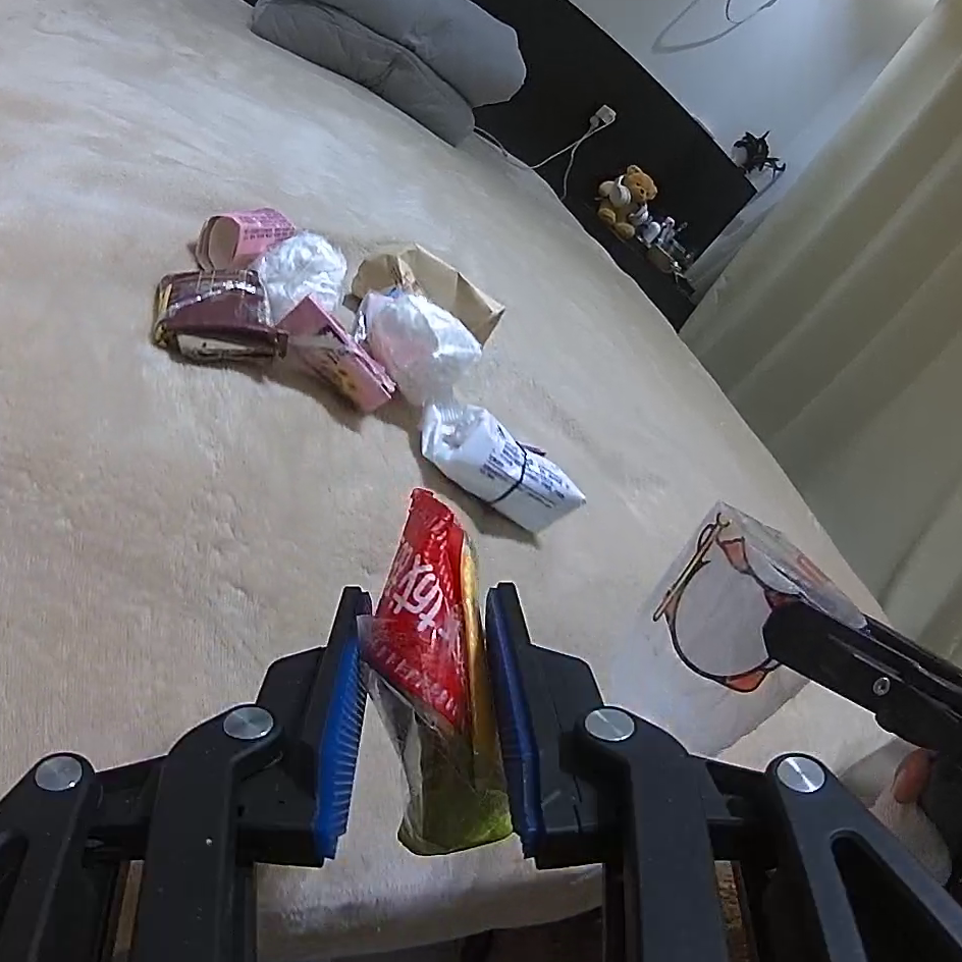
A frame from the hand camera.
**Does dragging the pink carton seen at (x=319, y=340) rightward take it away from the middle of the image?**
no

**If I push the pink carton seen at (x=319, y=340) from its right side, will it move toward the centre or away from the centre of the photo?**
away from the centre

